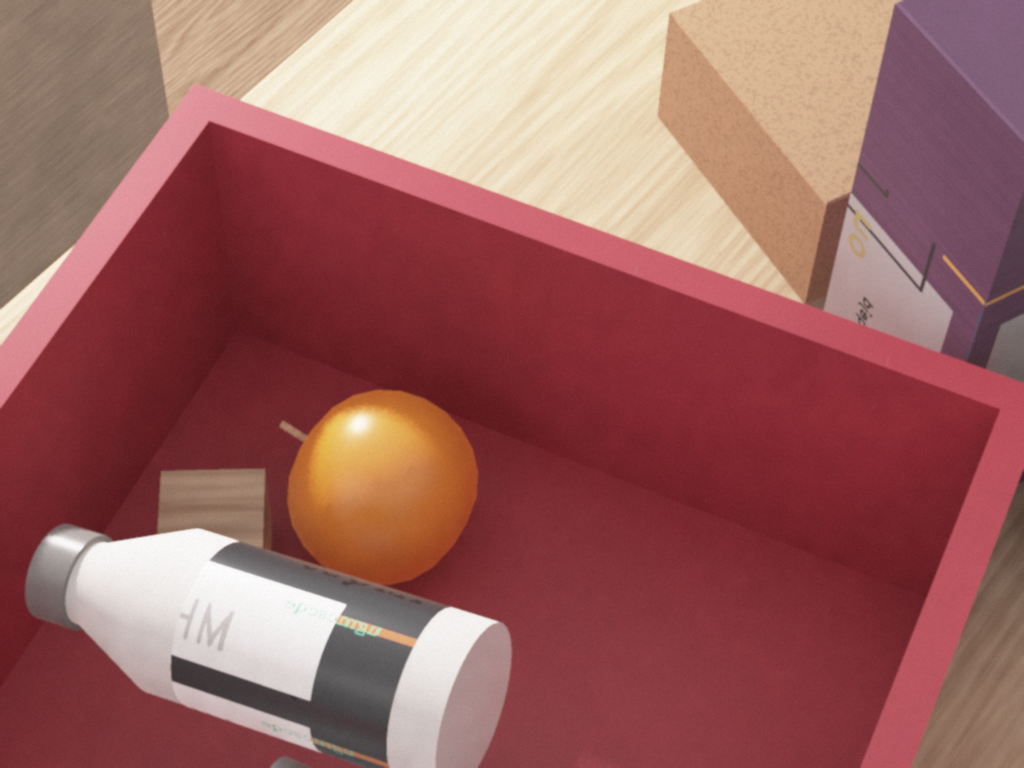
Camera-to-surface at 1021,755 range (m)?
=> 0.725 metres.
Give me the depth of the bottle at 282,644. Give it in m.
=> 0.608 metres.
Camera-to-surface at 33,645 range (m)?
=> 0.737 metres.
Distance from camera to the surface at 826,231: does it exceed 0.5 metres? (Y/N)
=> Y.
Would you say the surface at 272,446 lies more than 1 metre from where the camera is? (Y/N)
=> N.
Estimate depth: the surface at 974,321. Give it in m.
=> 0.669 metres.
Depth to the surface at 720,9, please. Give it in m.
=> 0.840 metres.
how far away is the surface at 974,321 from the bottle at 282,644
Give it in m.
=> 0.236 metres.
